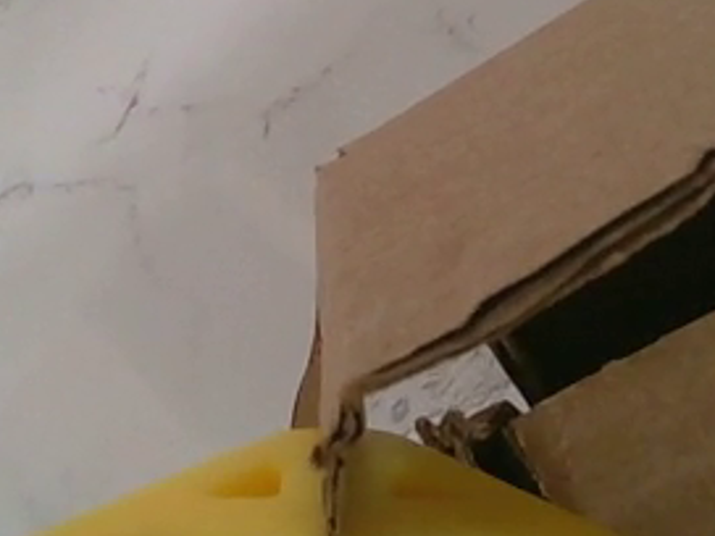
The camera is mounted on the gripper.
* **camera range to pixel (111, 56):** 27.8 centimetres.
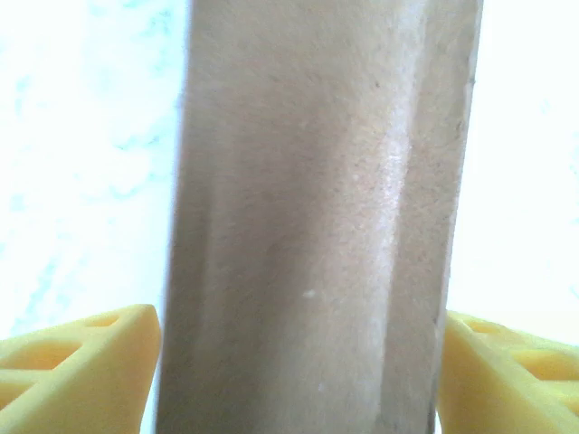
* **camera range to pixel (564, 211):** 19.6 centimetres.
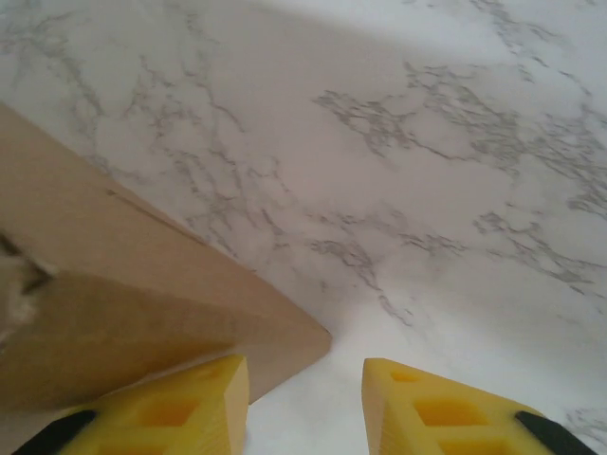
* **camera range to pixel (577, 190):** 17.2 centimetres.
